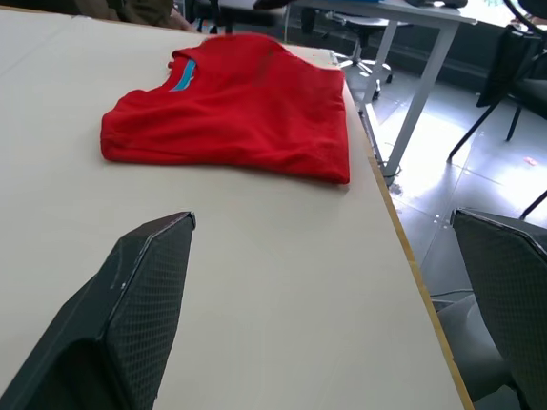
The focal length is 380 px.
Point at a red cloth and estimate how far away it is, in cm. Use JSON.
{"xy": [253, 107], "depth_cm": 38.7}
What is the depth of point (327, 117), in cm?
39.2
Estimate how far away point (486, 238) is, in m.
0.084
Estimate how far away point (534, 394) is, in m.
0.069
